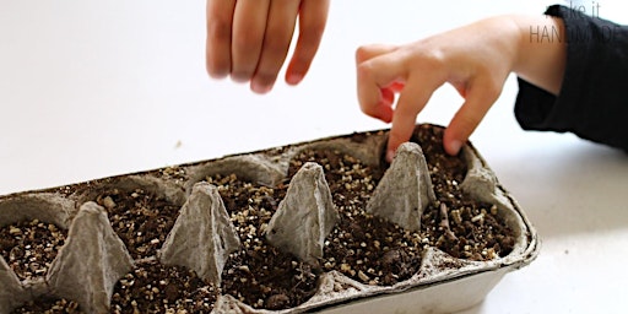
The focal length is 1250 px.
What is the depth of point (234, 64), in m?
0.57
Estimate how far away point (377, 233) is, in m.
0.56
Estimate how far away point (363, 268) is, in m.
0.54
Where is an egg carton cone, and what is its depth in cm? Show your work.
Position in the image: (304, 215)
Endpoints: (296, 254), (315, 163)
Size in the image = sqrt((315 - 296)^2 + (254 - 163)^2) = 93 px
Real size ≈ 4.0 cm
Distance = focal length * real size / size in the image = 1250 * 4.0 / 93 = 53.8 cm
